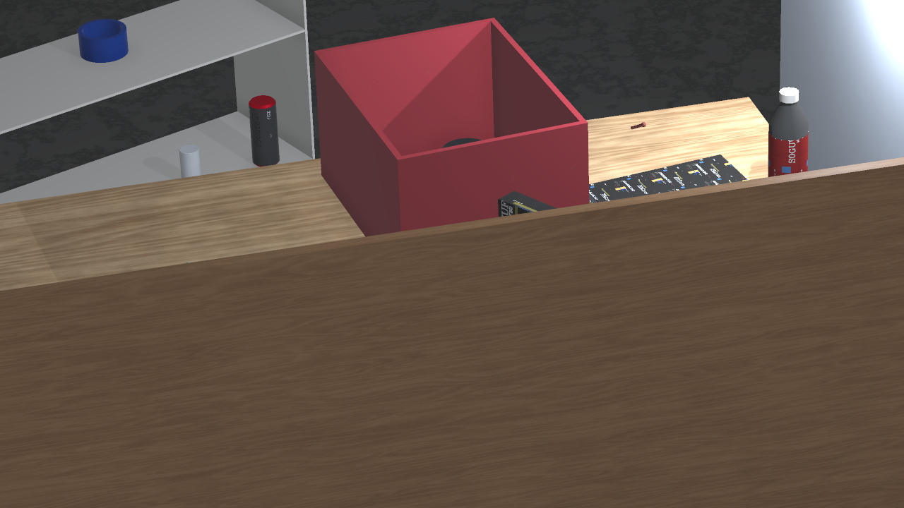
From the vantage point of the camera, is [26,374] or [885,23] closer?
[26,374]

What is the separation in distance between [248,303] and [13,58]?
208.2 centimetres

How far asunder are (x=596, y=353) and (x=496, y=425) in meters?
0.169

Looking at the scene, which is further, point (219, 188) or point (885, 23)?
point (219, 188)

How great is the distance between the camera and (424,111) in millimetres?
5435

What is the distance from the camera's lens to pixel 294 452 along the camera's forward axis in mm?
4613

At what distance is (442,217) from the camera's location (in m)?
5.069

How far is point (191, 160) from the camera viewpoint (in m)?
6.532

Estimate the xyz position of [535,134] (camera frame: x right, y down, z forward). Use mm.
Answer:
(124, -177, 5059)

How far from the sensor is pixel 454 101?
17.869 ft

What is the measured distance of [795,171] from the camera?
17.365ft

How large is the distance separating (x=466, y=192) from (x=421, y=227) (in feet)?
0.277

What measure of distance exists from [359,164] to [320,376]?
0.704 meters

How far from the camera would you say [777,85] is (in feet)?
24.584

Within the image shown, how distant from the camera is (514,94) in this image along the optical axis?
5.359 m

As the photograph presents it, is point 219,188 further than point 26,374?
Yes

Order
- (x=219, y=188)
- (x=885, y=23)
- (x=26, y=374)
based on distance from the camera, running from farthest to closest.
(x=219, y=188), (x=885, y=23), (x=26, y=374)

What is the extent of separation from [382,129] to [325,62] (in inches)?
7.35

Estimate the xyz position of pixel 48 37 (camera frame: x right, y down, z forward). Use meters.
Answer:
(-0.926, -0.497, 7.833)

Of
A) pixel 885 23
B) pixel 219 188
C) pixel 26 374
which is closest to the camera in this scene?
pixel 26 374

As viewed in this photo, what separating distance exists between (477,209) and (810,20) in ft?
2.320

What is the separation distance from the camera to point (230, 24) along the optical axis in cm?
654.3

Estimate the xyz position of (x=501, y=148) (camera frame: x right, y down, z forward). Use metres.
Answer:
(0.074, -0.156, 5.050)
